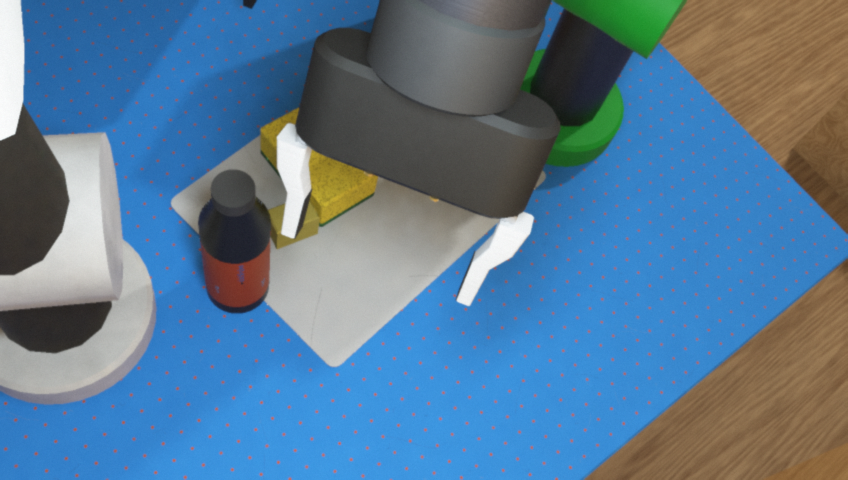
Could you estimate how much farther the spot at pixel (702,61) is from the camera than the spot at pixel (402,199)?
a) 121.1 centimeters
b) 256.7 centimeters
c) 544.1 centimeters
-> a
Could you estimate how much farther the spot at pixel (662,469) is from the camera than the spot at pixel (400,29)?
a) 264.0 centimeters
b) 55.6 centimeters
c) 121.1 centimeters
-> c
Could you estimate how much farther the spot at pixel (535,83) is from the camera than the spot at pixel (354,30)?
a) 62.4 centimeters
b) 40.7 centimeters
-> b
